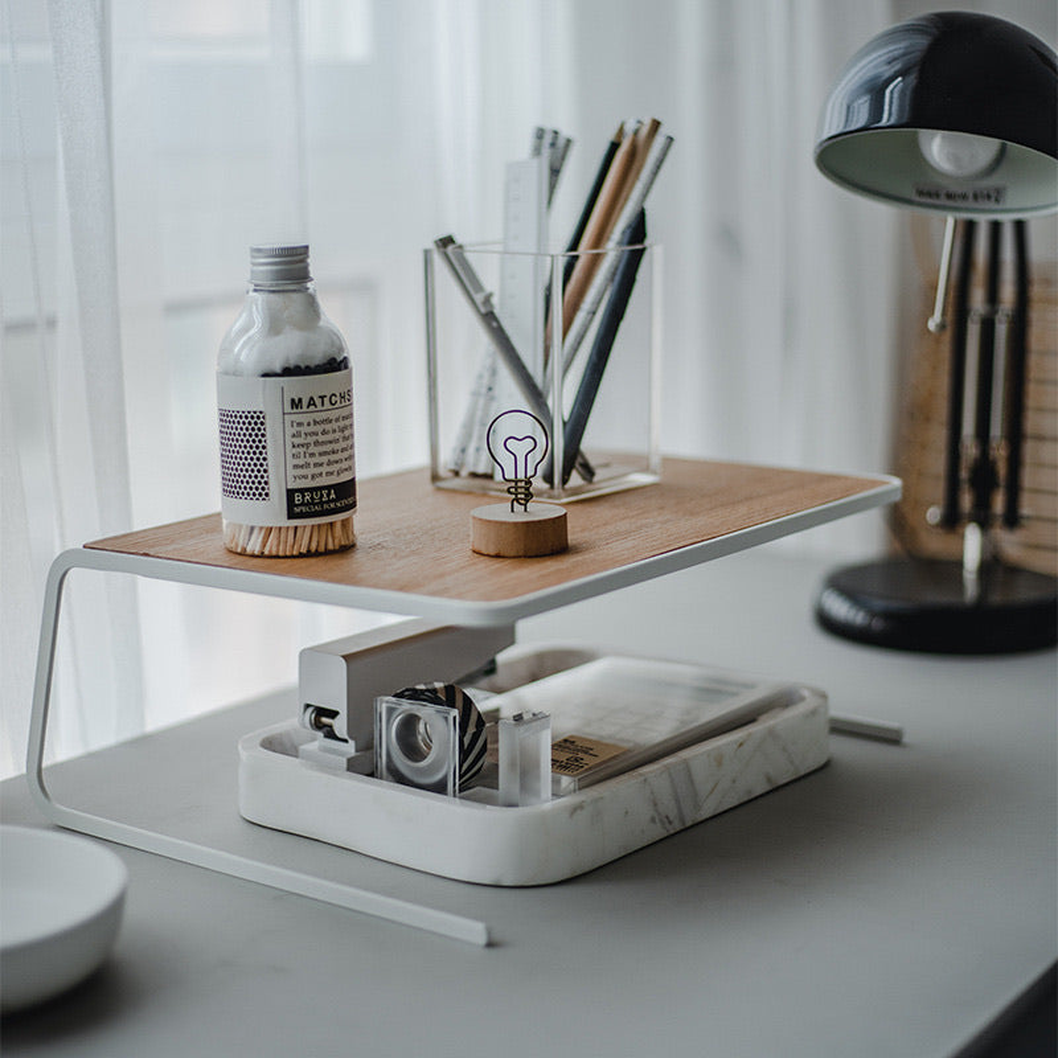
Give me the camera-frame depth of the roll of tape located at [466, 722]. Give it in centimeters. 96.8
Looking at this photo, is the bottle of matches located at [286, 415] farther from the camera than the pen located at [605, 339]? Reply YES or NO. NO.
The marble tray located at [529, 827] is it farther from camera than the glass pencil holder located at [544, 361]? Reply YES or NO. NO.
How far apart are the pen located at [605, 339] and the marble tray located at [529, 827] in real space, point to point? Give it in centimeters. 26.9
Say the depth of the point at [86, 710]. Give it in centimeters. 115.7
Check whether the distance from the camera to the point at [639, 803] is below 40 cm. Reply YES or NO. NO.
